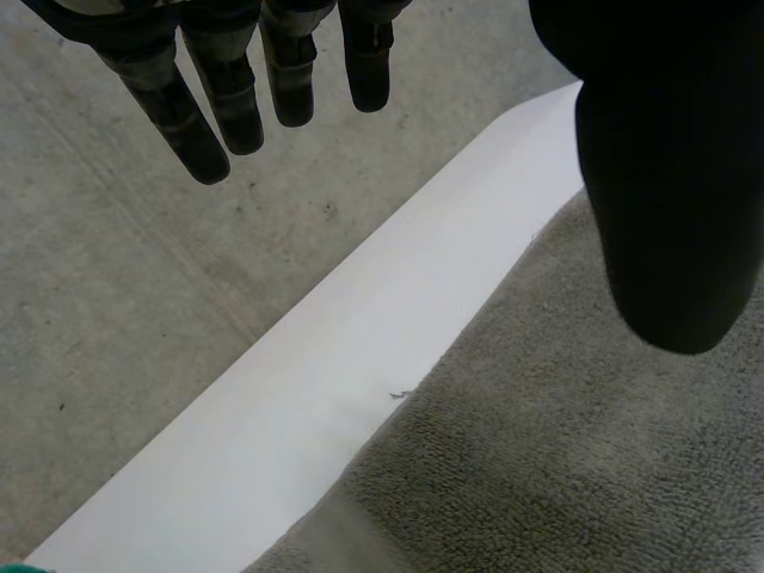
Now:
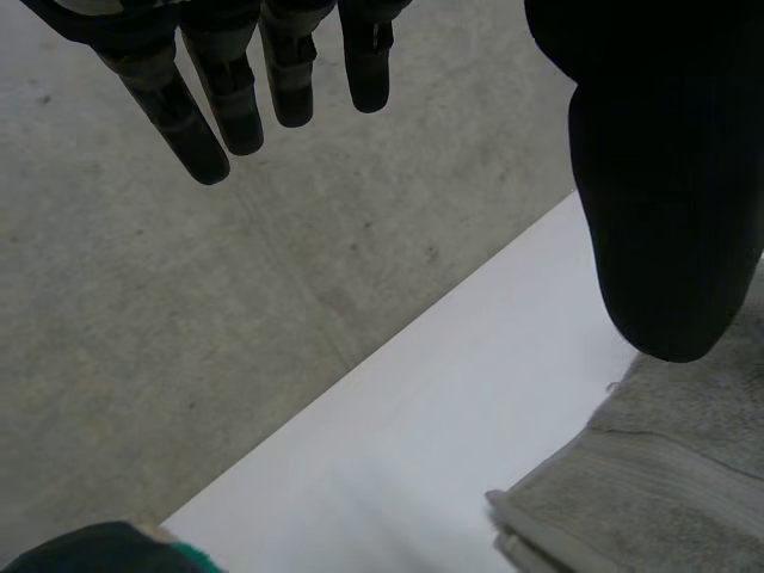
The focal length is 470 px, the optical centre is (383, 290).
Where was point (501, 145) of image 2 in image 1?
[395, 89]
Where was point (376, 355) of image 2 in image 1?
[278, 325]
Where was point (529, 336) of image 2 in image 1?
[424, 279]
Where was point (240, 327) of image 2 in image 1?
[111, 311]
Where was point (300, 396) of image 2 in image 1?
[195, 380]
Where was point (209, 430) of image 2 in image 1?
[88, 431]
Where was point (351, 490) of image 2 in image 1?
[233, 471]
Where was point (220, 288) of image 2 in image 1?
[79, 268]
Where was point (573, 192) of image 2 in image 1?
[478, 136]
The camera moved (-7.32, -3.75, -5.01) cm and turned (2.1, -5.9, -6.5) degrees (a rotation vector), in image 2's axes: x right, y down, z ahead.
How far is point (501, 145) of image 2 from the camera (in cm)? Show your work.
Same point in image 1: (395, 89)
Lens distortion: small
Corrected for the turn = (395, 89) rotated by (-2.1, 5.9, 6.5) degrees = (465, 112)
Parallax in x = 465 − 501 = -36 px
Pixels from centre = 465 − 383 = 82 px
Depth = (focal length × move right − pixels from centre × move ahead) ÷ parallax = (470 × (-7.32) − 82 × (-5.01)) ÷ (-36) = (-3440.4 − (-410.82)) ÷ (-36) = -3029.58 ÷ (-36) = 84.2 cm
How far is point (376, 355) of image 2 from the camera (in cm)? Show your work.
Same point in image 1: (278, 325)
Lens distortion: small
Corrected for the turn = (278, 325) rotated by (-2.1, 5.9, 6.5) degrees = (323, 332)
Parallax in x = 323 − 376 = -53 px
Pixels from centre = 323 − 383 = -60 px
Depth = (focal length × move right − pixels from centre × move ahead) ÷ parallax = (470 × (-7.32) − (-60) × (-5.01)) ÷ (-53) = (-3440.4 − 300.6) ÷ (-53) = -3741 ÷ (-53) = 70.6 cm
